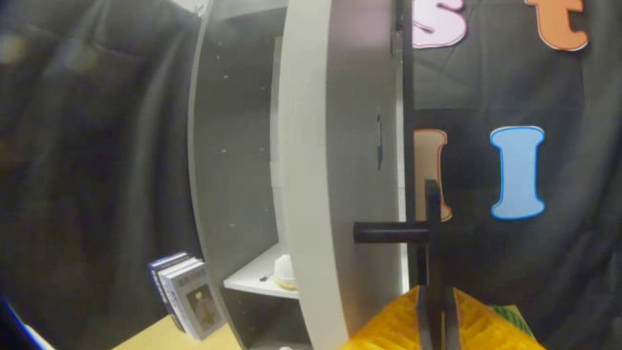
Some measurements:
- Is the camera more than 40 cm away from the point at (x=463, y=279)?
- yes
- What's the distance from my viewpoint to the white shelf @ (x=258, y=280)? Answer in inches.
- 23 in
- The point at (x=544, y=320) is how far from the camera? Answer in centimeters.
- 75 cm
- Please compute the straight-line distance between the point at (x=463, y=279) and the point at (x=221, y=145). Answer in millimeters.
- 817 mm
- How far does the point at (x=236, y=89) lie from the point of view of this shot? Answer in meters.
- 0.65 m
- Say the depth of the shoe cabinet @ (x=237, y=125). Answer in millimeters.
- 673 mm
